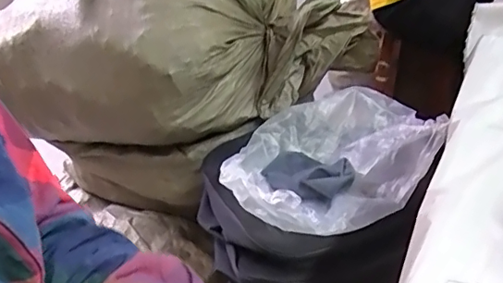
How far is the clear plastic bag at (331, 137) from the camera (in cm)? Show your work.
Opposite edges: (247, 212), (446, 115)
Real span: about 42.6 cm
Span in pixels = sqrt((446 - 247)^2 + (212 - 115)^2) = 221 px
Focal length: about 510 px
Distance = focal length * real span / span in pixels = 510 * 42.6 / 221 = 98.3 cm
